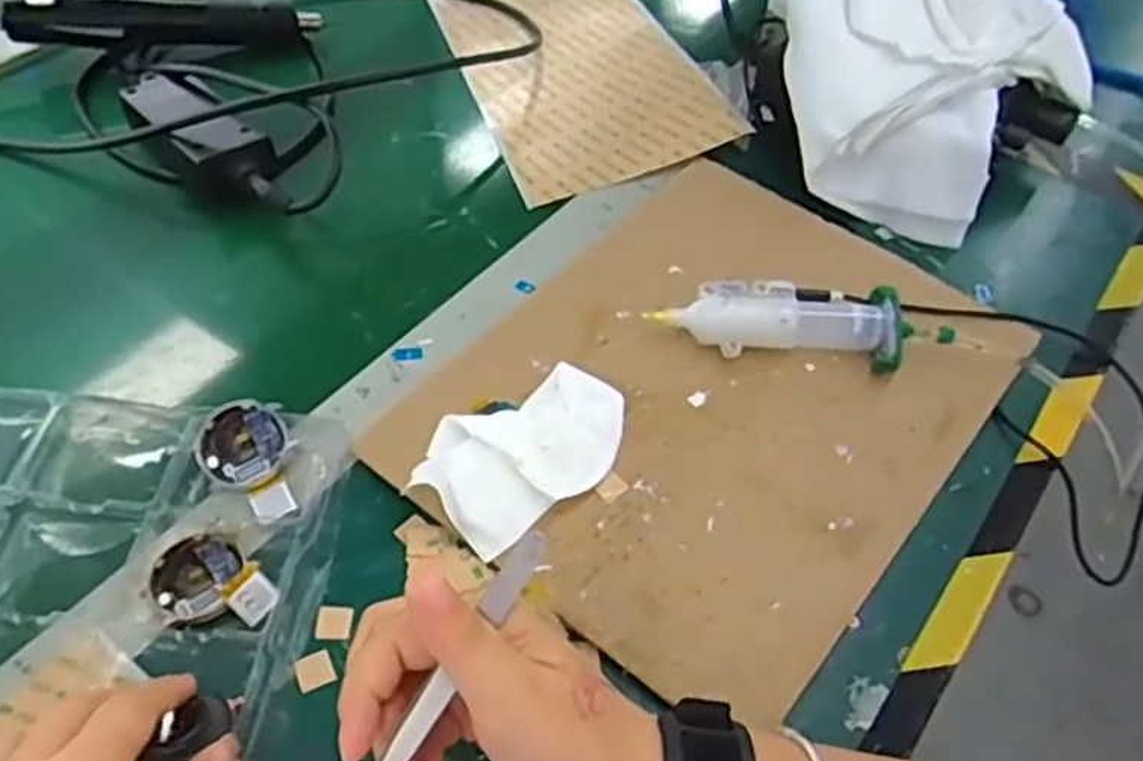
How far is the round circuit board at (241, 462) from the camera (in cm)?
45.6
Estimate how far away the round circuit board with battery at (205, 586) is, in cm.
41.9
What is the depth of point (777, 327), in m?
0.507
